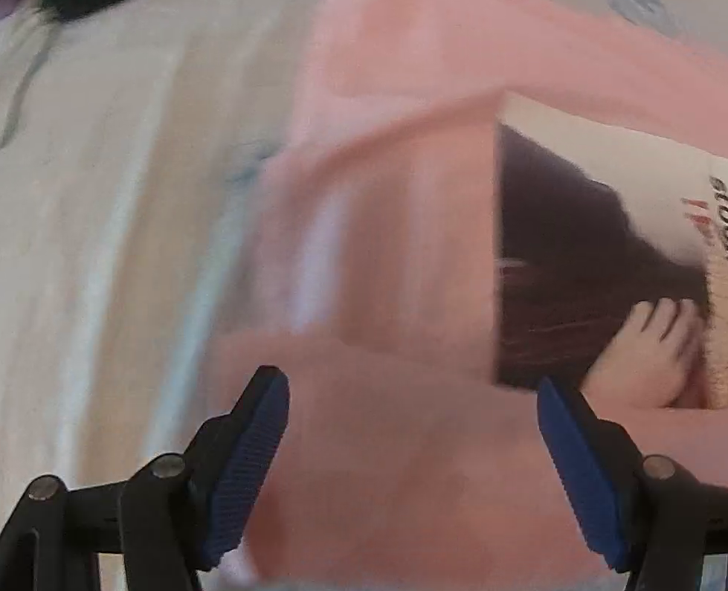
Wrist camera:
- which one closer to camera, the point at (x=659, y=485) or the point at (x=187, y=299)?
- The point at (x=659, y=485).
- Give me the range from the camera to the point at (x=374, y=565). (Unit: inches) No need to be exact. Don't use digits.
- Six inches.
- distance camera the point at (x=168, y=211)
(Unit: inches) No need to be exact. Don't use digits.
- Eight inches.
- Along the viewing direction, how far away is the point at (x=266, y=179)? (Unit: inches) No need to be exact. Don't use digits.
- Eight inches.
